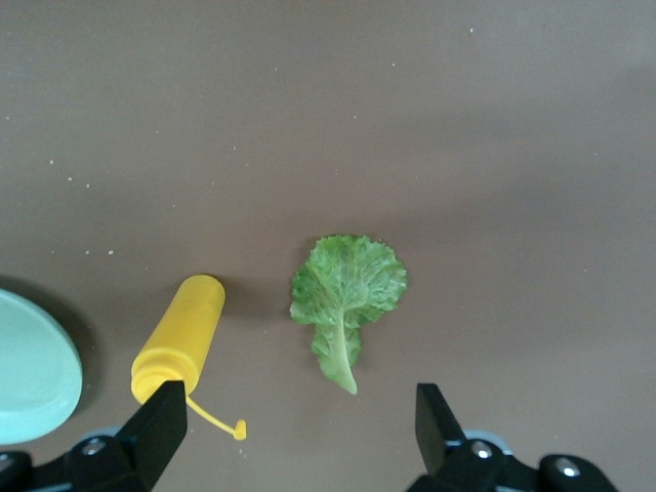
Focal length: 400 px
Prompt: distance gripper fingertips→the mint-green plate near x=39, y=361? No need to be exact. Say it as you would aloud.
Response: Forty-one centimetres.

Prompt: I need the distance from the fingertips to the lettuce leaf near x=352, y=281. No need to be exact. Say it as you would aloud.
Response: Twenty-four centimetres.

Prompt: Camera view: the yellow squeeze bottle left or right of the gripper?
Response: Left.

